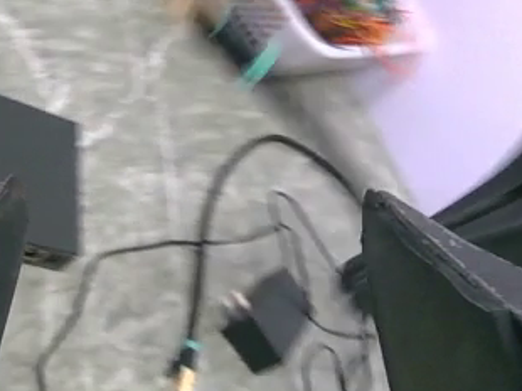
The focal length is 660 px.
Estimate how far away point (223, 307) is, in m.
0.49
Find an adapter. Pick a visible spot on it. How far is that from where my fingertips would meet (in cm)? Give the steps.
Where the fingertips would meet: at (192, 201), depth: about 14.9 cm
Adapter: at (263, 319), depth: about 46.7 cm
Ahead = object depth - fingertip depth = 46.7 - 14.9 = 31.8 cm
Right of the fingertips: about 3.8 cm
Down from the fingertips: about 12.2 cm
Straight-line distance = sqrt(ahead^2 + right^2 + down^2) = sqrt(31.8^2 + 3.8^2 + 12.2^2) = 34.3 cm
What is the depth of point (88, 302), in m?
0.41
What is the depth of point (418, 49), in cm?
82.2
